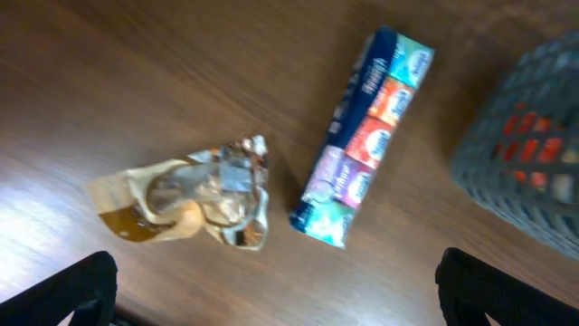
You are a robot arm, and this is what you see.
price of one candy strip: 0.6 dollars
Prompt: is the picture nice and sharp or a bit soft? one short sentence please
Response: the picture looks a bit soft and blurry.

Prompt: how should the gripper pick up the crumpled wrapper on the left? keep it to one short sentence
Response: pinch a raised fold gently so the thin wrapper doesn't tear or slip.

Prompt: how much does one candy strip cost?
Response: 0.6 dollars

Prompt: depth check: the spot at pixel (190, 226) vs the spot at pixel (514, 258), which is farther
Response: the spot at pixel (514, 258)

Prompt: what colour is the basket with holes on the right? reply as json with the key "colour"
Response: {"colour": "grey"}

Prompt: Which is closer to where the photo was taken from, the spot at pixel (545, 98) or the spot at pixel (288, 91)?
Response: the spot at pixel (545, 98)

